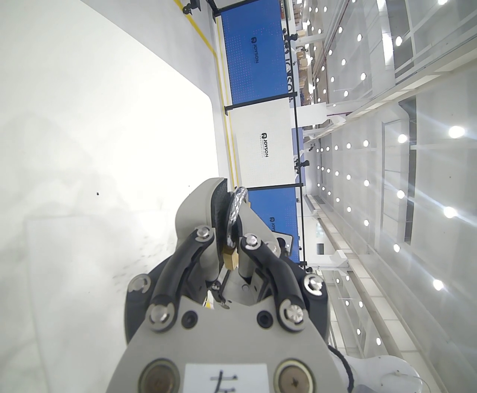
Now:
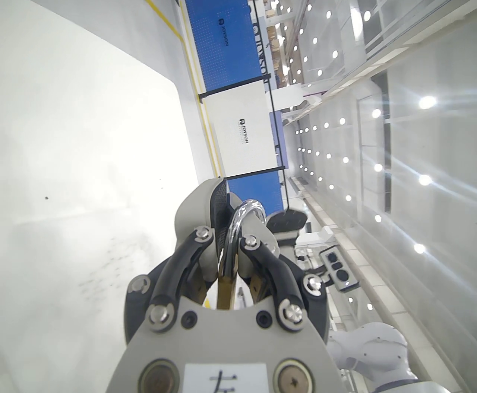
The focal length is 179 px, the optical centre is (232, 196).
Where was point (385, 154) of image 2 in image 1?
[409, 181]
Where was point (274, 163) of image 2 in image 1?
[292, 180]
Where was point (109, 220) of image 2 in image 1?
[144, 220]
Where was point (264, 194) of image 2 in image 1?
[278, 208]
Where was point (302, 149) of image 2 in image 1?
[321, 168]
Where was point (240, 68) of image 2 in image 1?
[268, 85]
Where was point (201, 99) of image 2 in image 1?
[226, 111]
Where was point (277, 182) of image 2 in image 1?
[293, 199]
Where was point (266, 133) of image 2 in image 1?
[287, 149]
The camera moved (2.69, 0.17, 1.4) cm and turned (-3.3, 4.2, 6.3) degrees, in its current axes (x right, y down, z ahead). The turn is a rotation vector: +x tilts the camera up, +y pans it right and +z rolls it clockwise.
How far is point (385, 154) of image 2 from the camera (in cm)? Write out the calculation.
Same point in image 1: (409, 181)
Lens distortion: too large to triangulate
Estimated depth ≈ 522.1 cm
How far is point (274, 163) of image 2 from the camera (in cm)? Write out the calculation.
Same point in image 1: (292, 180)
Lens distortion: small
With the camera's turn undone = (292, 180) rotated by (3.3, -4.2, -6.3) degrees = (276, 164)
Parallax in x = 276 - 274 = 2 px, too small to triangulate
Estimated depth ≈ 315.2 cm
